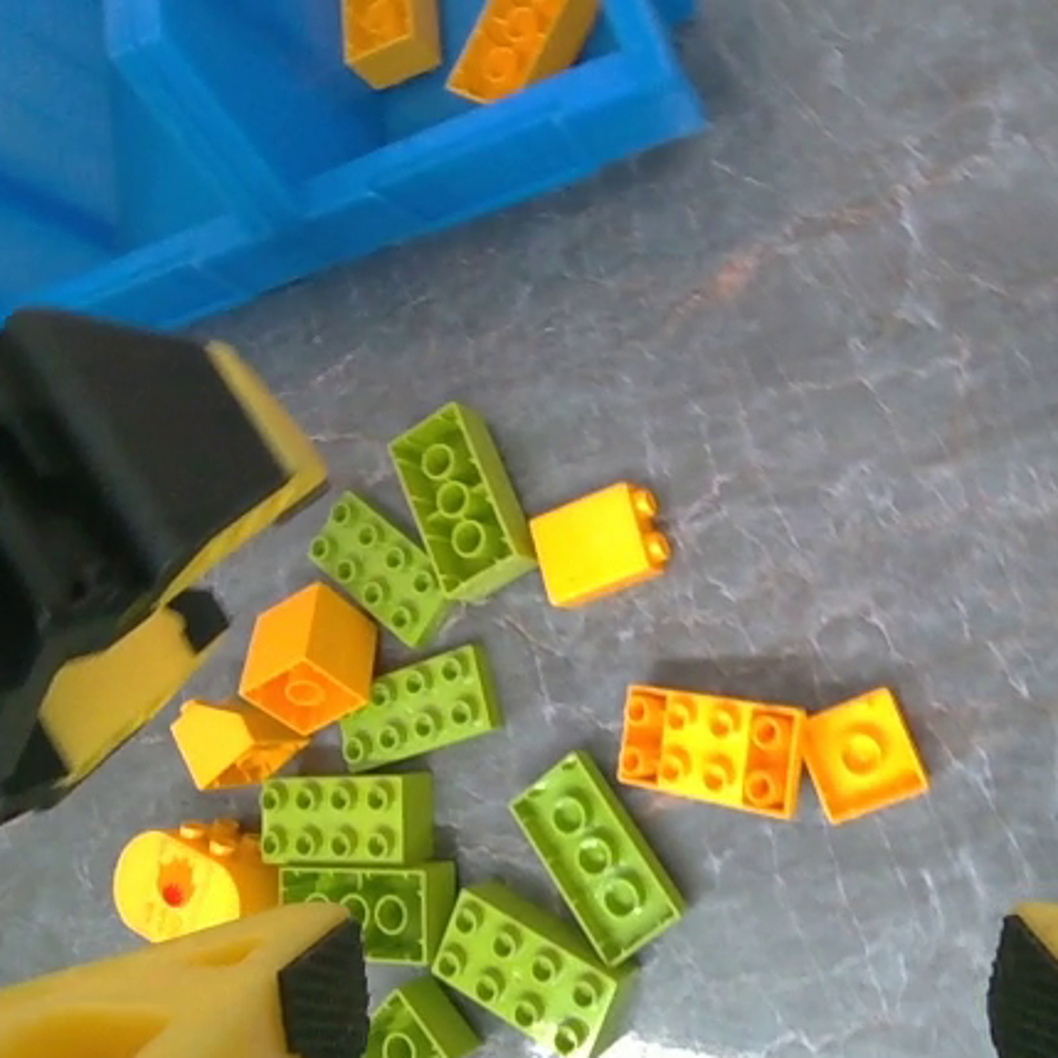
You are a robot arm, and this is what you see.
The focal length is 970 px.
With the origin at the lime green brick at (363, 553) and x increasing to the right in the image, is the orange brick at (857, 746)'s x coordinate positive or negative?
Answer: positive
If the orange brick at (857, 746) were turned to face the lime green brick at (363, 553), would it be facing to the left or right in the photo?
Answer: left
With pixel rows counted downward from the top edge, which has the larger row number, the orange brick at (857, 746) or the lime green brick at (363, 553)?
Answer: the orange brick
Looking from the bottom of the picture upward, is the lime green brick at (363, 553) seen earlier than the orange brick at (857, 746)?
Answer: no
